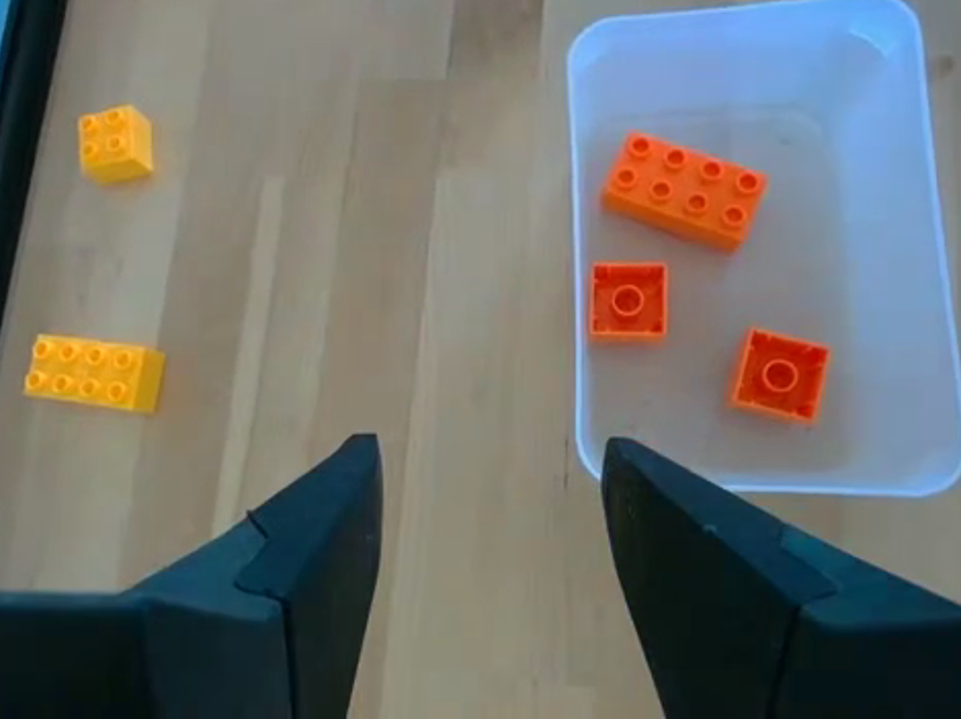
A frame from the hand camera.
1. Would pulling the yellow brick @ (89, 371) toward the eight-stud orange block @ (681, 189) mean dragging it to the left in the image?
No
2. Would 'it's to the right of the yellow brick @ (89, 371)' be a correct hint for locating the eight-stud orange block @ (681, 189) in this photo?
Yes
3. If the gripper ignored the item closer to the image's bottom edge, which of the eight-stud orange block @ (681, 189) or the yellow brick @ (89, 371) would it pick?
The eight-stud orange block
